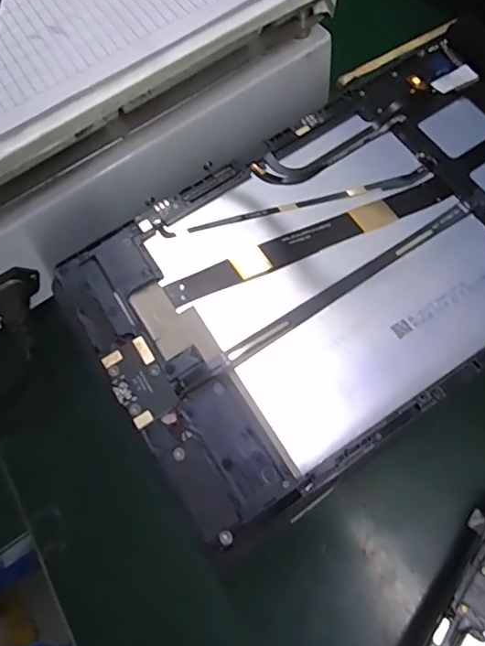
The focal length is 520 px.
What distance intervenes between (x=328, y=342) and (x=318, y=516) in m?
0.161

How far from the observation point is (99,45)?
27.1 centimetres

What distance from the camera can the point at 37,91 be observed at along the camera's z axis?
268 millimetres

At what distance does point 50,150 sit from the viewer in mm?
270

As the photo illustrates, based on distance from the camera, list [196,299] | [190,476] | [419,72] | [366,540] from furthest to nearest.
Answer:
[366,540] > [419,72] > [196,299] > [190,476]

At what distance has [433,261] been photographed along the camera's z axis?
0.771 feet

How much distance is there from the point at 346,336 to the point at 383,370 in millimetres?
21

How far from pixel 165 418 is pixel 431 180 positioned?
6.59 inches

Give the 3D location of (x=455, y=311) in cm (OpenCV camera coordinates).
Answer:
(9.3, -0.6, 22.6)

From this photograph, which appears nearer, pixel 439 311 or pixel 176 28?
pixel 439 311

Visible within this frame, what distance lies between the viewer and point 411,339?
0.224 metres

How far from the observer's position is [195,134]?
1.070 ft

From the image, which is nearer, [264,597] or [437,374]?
[437,374]

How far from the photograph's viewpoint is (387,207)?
0.246m

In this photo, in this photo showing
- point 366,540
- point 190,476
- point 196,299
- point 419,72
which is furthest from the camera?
point 366,540

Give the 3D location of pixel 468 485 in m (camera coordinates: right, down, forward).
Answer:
(0.140, 0.099, 0.328)

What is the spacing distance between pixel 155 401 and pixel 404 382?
0.105m

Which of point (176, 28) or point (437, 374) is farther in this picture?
point (176, 28)

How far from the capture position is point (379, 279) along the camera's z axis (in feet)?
0.772

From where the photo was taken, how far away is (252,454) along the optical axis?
0.212m

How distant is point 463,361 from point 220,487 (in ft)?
0.367

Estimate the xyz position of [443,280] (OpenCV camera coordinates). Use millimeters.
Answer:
(90, -20, 231)

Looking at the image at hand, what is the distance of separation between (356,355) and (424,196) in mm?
87
